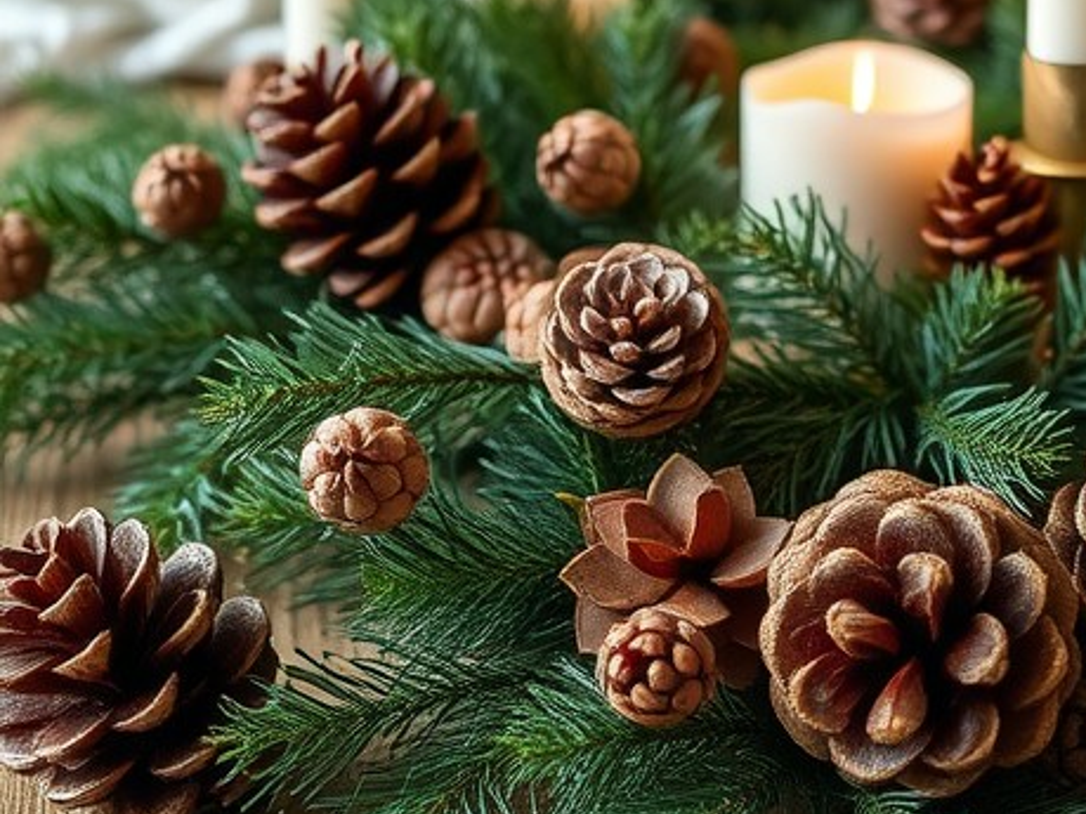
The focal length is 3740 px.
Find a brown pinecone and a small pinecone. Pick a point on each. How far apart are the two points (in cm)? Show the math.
Brown pinecone: pixel (917, 633), depth ≈ 79.7 cm
Small pinecone: pixel (364, 173), depth ≈ 94.5 cm
Offset in the image plane ≈ 16.4 cm
Depth offset = 94.5 − 79.7 = 14.8 cm
Distance = √(offset in the image plane² + depth offset²) = √(16.4² + 14.8²) = 22.1 cm
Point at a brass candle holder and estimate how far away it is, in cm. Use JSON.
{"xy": [1073, 135], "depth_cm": 93.5}
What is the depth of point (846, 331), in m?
0.906
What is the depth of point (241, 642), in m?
0.860
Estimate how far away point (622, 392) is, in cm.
84.0
